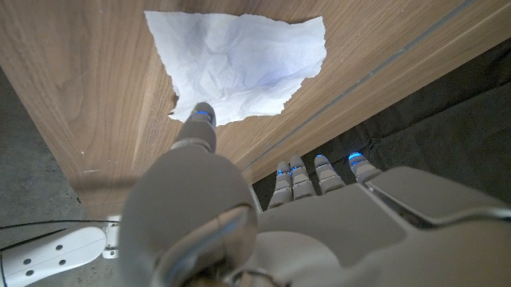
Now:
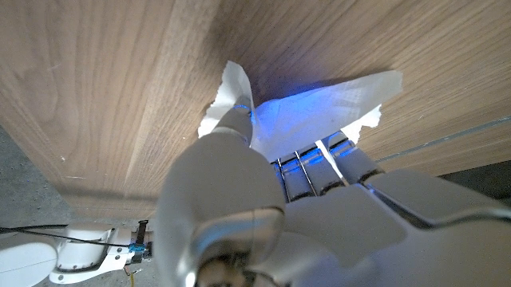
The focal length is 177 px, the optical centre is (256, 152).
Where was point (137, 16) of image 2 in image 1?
[136, 32]
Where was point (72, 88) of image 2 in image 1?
[93, 88]
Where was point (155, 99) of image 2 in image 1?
[151, 85]
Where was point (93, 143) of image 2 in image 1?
[107, 132]
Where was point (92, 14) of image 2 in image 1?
[109, 36]
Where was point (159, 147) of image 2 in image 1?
[157, 126]
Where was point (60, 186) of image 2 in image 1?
[77, 183]
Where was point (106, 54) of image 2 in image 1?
[117, 59]
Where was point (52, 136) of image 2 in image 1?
[75, 132]
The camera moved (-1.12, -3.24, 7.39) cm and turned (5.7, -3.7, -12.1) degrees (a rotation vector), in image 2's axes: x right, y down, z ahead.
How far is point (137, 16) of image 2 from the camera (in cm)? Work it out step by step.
In image 1: (136, 32)
Lens distortion: small, but non-square pixels can throw off triangulation
Depth ≈ 8.7 cm
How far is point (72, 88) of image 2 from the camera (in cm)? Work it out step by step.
In image 1: (93, 88)
Lens distortion: small, but non-square pixels can throw off triangulation
Depth ≈ 12.3 cm
